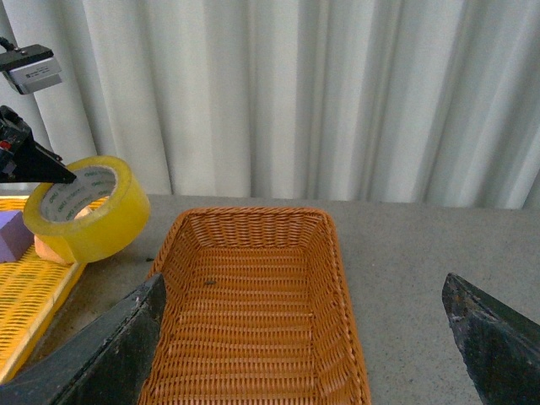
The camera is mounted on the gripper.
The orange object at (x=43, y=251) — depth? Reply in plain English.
I'd say 0.498 m.
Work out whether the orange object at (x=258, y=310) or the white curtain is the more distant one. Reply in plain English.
The white curtain sits farther back.
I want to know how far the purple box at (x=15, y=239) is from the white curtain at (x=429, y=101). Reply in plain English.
Looks like 0.726 m.
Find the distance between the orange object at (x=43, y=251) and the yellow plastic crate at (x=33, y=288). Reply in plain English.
They're about 0.056 m apart.
